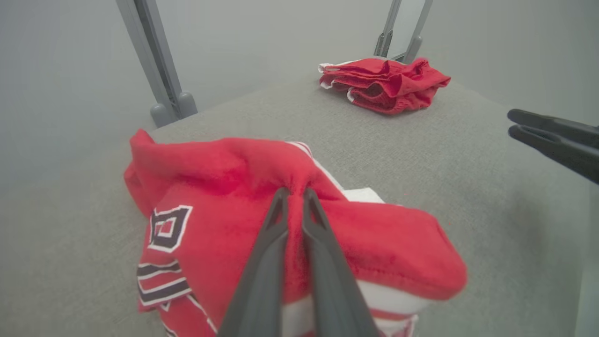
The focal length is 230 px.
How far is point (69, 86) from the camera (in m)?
0.414
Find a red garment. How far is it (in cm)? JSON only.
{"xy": [390, 87], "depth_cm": 30.8}
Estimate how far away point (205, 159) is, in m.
0.140
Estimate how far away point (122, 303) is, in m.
0.155
